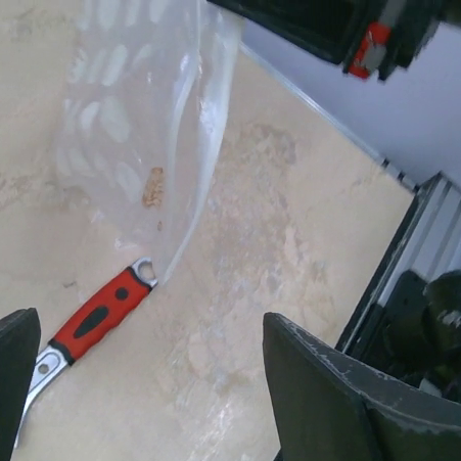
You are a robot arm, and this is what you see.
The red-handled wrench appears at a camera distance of 422 mm.
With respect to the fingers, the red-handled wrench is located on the left.
